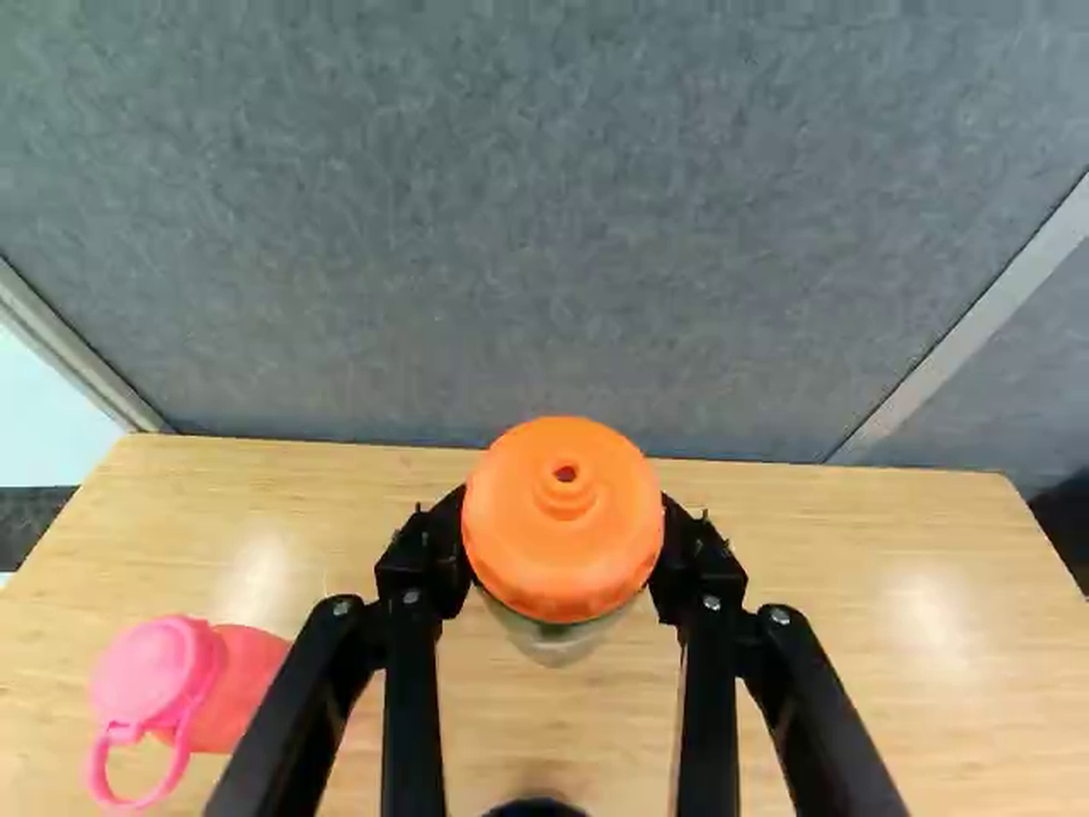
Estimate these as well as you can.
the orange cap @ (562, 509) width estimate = 6.6 centimeters
